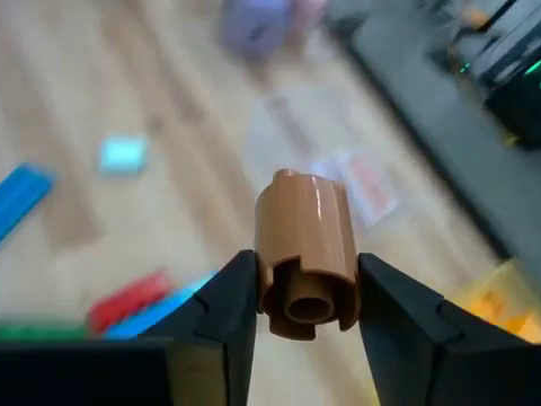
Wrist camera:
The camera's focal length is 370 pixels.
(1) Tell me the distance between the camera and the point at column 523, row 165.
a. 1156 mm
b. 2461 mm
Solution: b
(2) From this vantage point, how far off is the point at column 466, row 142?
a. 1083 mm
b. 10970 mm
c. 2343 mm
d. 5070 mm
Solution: c
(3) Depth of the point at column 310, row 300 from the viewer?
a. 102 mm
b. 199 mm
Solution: a
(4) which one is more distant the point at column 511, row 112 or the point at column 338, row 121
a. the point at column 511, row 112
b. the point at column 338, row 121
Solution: a
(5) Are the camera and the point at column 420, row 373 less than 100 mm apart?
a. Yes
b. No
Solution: a
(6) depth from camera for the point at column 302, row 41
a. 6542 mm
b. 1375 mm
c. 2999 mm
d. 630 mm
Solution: d
